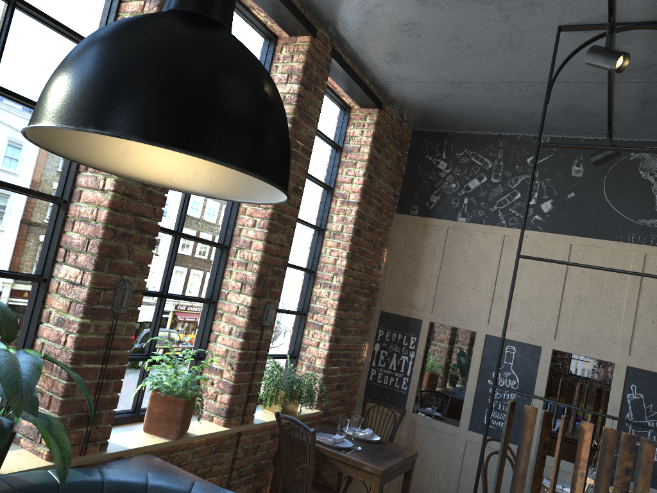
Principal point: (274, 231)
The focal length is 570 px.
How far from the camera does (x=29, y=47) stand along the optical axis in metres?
2.22

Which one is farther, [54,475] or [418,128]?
[418,128]

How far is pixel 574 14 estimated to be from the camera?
2.84 meters

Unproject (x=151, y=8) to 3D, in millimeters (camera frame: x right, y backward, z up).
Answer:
(-528, -2403, 948)

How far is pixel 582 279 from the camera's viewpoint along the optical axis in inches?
168

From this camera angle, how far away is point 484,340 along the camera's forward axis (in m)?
4.52

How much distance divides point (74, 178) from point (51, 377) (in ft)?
2.74

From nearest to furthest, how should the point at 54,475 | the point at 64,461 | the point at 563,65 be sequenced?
the point at 64,461 → the point at 54,475 → the point at 563,65

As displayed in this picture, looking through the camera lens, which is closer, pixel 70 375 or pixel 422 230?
pixel 70 375

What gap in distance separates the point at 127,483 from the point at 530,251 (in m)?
3.55

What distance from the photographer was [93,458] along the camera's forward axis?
238 cm

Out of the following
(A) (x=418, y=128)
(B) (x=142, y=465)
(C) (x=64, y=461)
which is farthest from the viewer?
(A) (x=418, y=128)

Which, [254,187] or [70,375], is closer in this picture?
[254,187]

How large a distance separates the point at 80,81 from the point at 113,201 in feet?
4.73

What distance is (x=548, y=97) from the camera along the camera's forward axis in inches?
116

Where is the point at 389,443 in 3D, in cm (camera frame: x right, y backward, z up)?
(84, -411, -154)

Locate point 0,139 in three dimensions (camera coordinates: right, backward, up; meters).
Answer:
(-1.06, -2.18, 0.36)

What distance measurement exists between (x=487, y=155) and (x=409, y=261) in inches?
44.1

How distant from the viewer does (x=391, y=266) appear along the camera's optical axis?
5025 mm

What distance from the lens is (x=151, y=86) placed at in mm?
898

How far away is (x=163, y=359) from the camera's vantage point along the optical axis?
9.36ft

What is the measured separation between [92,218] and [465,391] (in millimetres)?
3429

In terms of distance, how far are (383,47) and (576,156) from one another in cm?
195
